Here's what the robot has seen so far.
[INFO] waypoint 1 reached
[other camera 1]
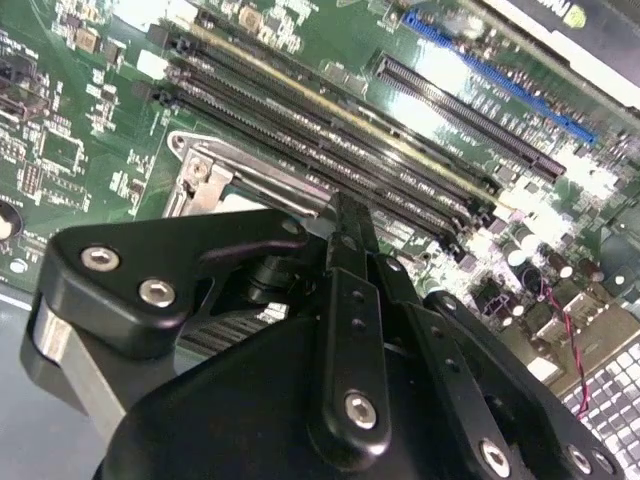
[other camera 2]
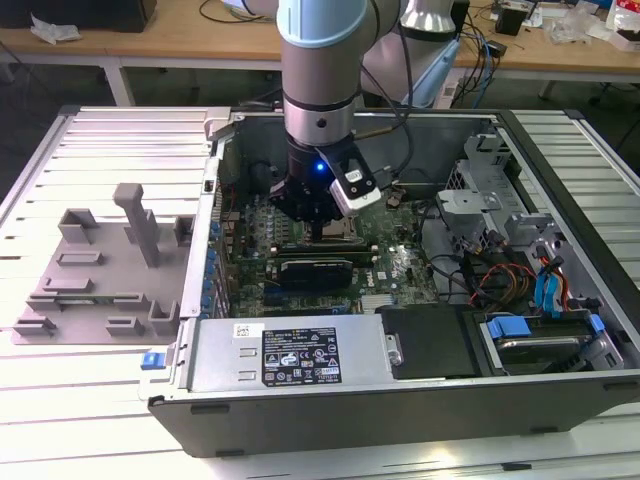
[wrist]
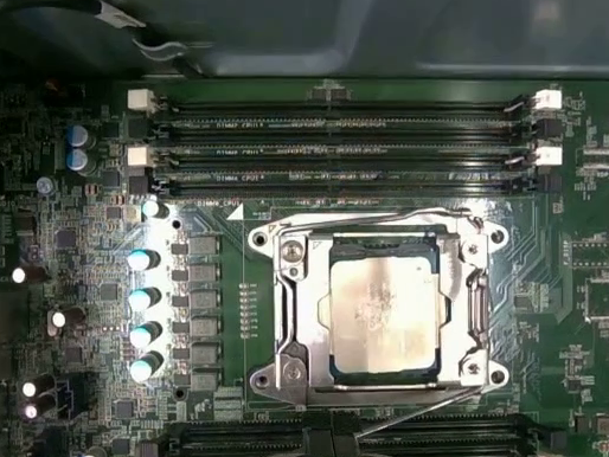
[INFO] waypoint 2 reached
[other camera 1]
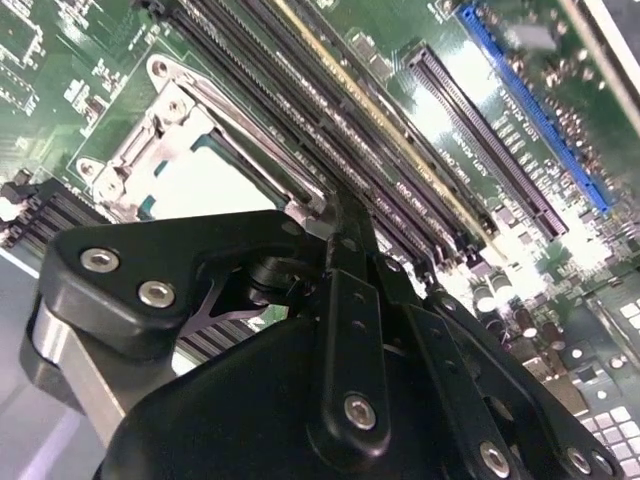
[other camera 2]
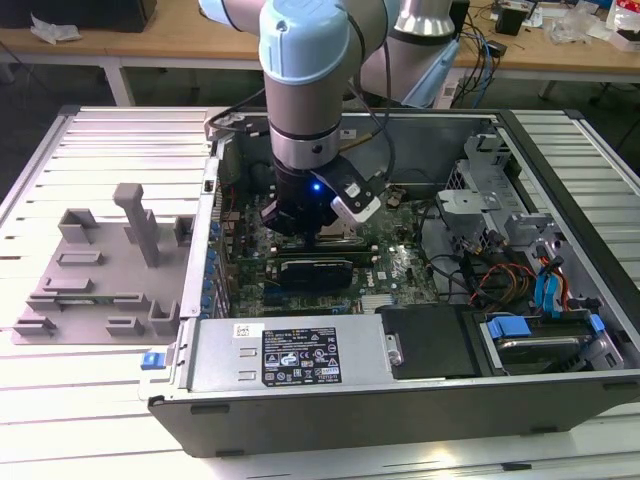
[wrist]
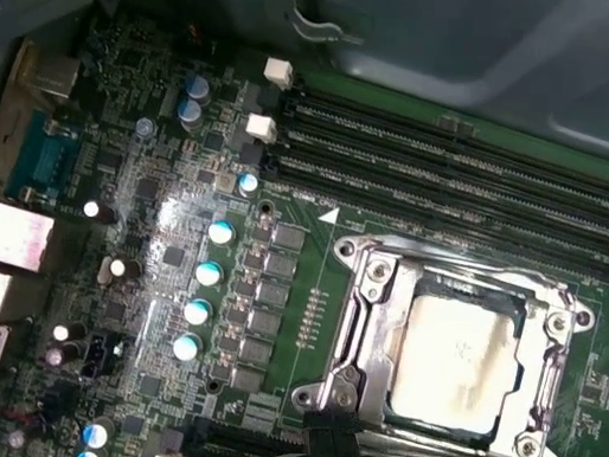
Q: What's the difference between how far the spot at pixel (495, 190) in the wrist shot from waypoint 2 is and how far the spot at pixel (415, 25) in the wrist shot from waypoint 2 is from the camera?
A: 30 mm
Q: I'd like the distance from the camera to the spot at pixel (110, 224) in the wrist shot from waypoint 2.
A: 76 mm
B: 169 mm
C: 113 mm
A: B
